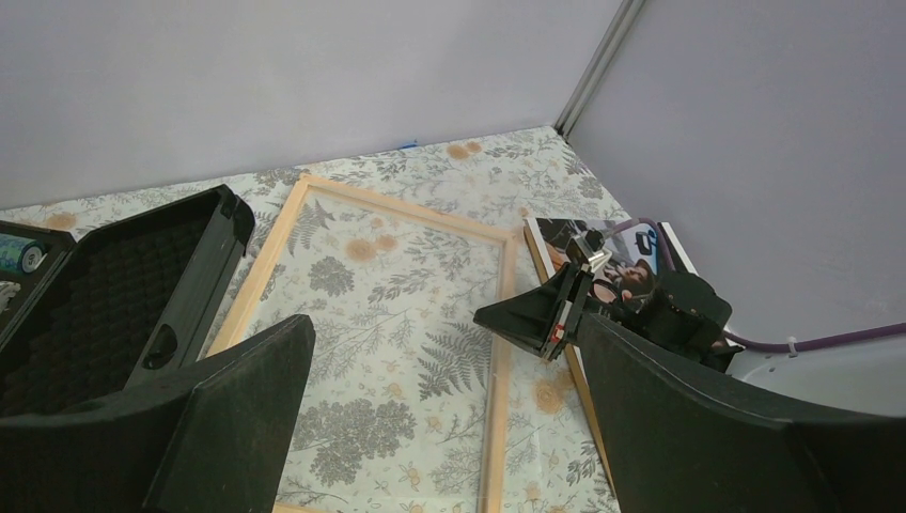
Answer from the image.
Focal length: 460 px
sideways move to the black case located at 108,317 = left: 30 cm
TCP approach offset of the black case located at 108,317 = 14 cm
